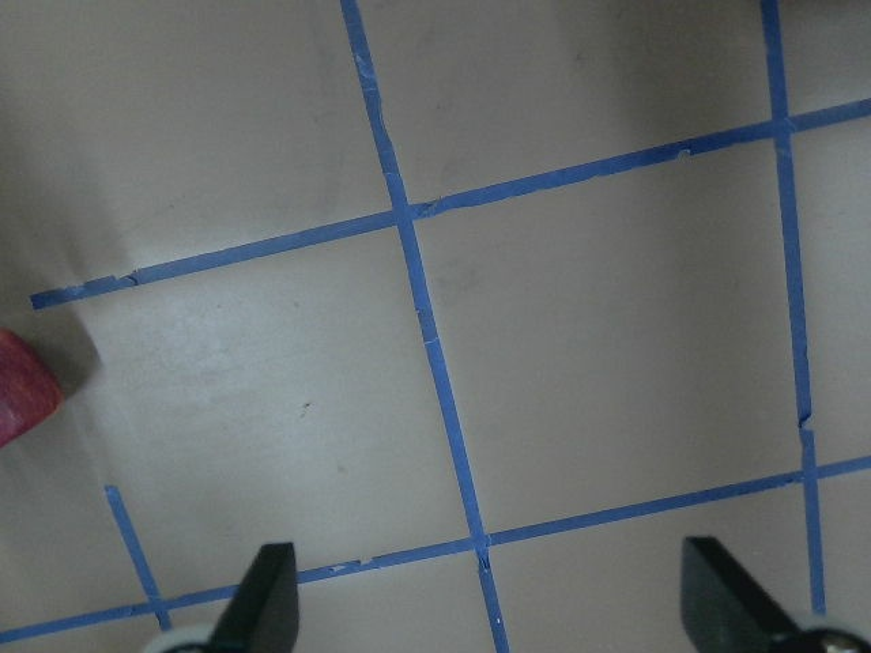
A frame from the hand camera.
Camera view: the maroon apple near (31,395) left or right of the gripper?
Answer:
Left.
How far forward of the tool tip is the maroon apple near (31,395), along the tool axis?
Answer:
0.229 metres.
